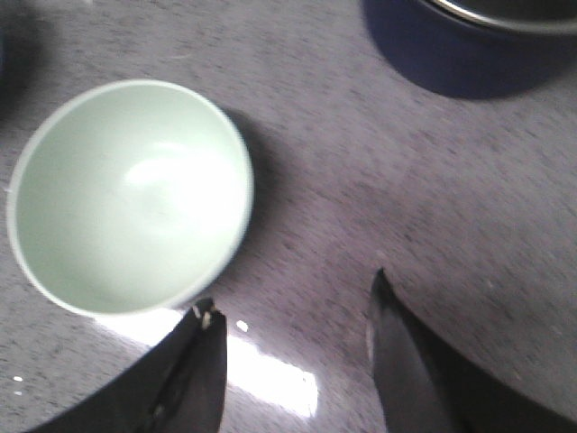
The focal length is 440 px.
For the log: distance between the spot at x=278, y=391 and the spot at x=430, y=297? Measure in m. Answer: Around 0.107 meters.
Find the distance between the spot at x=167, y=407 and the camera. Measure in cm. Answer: Around 6.9 centimeters.
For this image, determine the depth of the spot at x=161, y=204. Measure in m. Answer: Around 0.291 meters.
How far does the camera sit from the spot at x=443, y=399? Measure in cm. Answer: Around 6.8 centimeters.
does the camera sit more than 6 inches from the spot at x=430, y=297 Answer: Yes.
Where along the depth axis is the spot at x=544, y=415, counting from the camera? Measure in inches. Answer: Around 2.4 inches.
